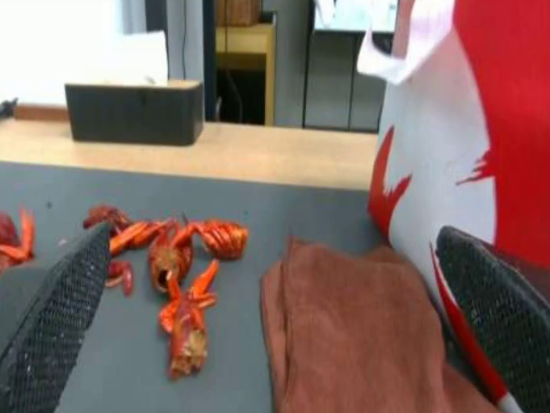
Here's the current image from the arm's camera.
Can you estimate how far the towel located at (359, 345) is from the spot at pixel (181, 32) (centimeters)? 98 cm.
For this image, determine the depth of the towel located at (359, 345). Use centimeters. 29 cm.
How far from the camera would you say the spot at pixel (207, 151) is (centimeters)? 70 cm.
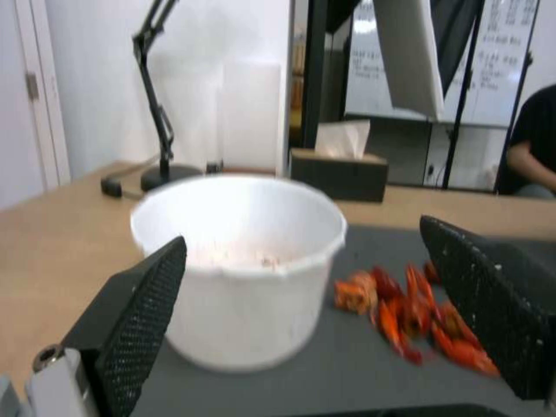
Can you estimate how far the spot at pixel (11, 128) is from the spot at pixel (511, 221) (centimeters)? 115 cm.
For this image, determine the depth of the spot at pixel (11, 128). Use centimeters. 61 cm.
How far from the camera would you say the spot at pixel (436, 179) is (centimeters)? 289 cm.
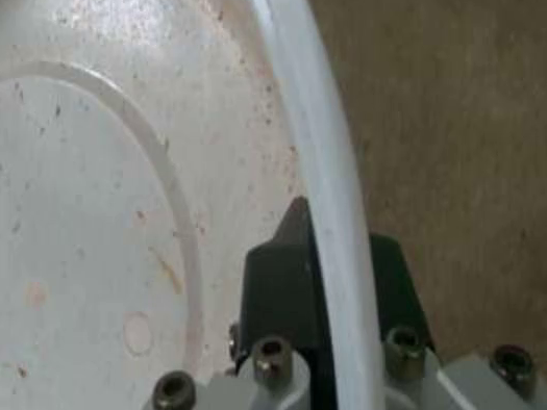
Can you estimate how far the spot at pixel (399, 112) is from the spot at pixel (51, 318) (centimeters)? 53 cm.
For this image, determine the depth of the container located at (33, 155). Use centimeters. 18 cm.
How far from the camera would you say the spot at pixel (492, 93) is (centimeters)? 59 cm.
